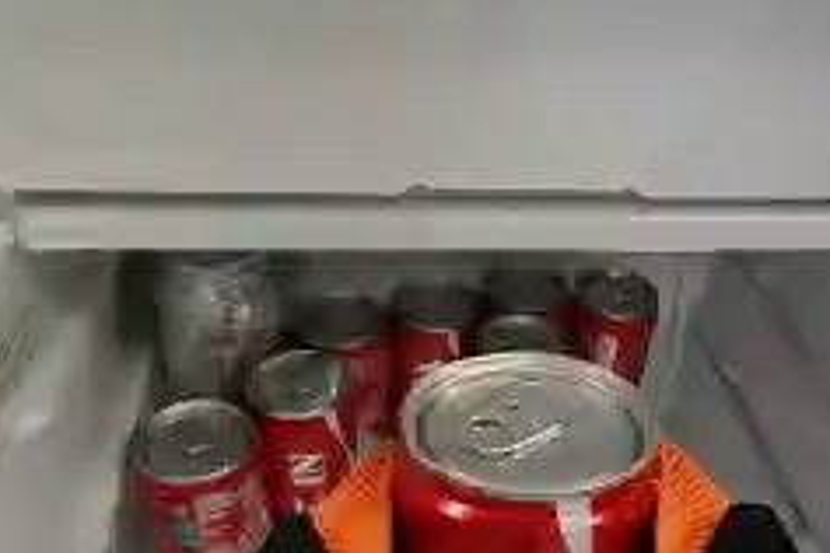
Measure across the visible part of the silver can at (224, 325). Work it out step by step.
Actual size ≈ 5.8 cm
Endpoints: (159, 325), (278, 325)
Size in the image = 278 − 159 = 119 px
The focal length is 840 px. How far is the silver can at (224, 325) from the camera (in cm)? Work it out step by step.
Distance = focal length × actual size ÷ size in the image = 840 × 5.8 ÷ 119 = 40.9 cm
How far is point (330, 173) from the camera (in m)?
0.264
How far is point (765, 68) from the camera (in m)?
0.268
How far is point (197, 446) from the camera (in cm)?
38.6
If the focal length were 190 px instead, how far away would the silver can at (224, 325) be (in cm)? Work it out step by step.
Distance = focal length × actual size ÷ size in the image = 190 × 5.8 ÷ 119 = 9.3 cm
